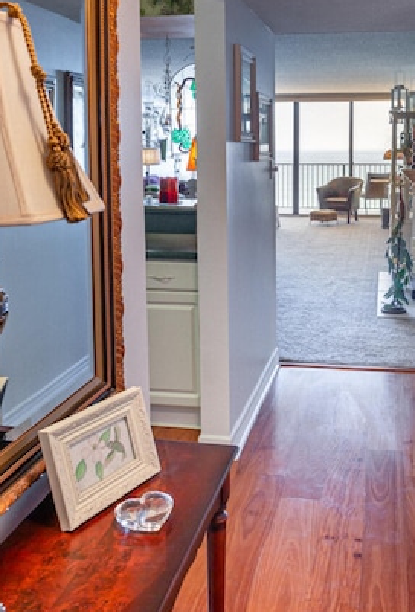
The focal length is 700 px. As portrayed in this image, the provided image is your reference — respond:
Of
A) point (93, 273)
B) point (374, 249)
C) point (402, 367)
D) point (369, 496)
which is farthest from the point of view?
point (374, 249)

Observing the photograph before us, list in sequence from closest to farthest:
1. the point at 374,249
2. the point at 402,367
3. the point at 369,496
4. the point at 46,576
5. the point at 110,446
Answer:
the point at 46,576
the point at 110,446
the point at 369,496
the point at 402,367
the point at 374,249

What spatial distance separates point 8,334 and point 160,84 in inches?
185

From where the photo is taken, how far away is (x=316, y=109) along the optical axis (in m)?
14.5

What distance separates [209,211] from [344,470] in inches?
51.1

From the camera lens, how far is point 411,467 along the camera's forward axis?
3.08 meters

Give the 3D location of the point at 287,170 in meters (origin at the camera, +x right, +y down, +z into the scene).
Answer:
(1.72, -2.87, 14.69)

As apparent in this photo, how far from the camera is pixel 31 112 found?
0.84 meters

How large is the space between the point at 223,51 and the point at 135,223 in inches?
54.0

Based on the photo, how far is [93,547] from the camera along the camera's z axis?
49.8 inches

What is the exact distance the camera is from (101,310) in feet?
5.65

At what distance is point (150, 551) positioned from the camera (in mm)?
1237

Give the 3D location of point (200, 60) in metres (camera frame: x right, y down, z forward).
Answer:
(-0.02, -1.07, 3.05)

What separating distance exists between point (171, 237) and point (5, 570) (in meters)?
2.48

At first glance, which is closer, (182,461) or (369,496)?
(182,461)

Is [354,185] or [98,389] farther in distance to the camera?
[354,185]

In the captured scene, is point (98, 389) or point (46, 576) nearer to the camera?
point (46, 576)

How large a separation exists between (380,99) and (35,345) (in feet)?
39.2

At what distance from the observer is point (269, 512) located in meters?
2.75

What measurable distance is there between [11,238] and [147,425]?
47 cm

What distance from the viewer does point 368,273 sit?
7883 millimetres

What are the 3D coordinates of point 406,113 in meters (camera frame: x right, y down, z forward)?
(1.87, -1.80, 6.37)

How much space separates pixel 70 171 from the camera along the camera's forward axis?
0.86 metres
